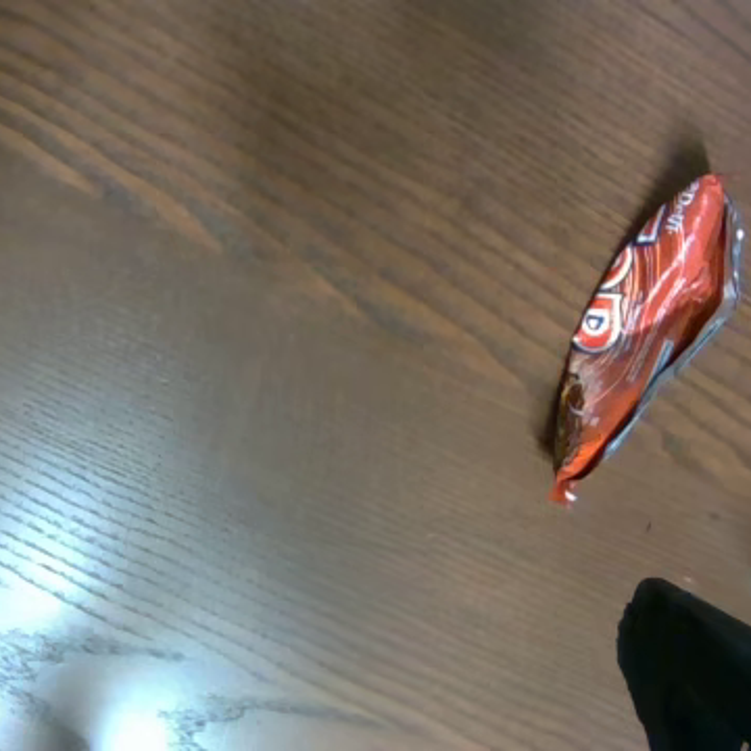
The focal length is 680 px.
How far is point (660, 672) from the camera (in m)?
0.086
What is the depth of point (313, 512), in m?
0.327
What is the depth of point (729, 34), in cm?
33.1
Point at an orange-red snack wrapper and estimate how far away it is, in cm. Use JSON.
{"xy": [662, 303], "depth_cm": 31.5}
